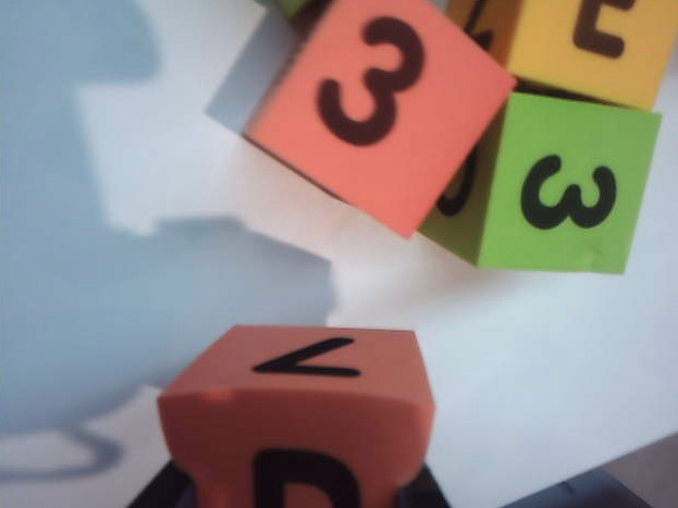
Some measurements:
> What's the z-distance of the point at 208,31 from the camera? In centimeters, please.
15.6 centimeters.
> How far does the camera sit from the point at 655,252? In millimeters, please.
219 millimeters.
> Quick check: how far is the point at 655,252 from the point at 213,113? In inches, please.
7.7 inches.
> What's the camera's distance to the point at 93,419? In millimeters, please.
180 millimeters.
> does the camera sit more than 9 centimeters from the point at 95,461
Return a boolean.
True
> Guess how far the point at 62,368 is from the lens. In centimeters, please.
17.3 centimeters.
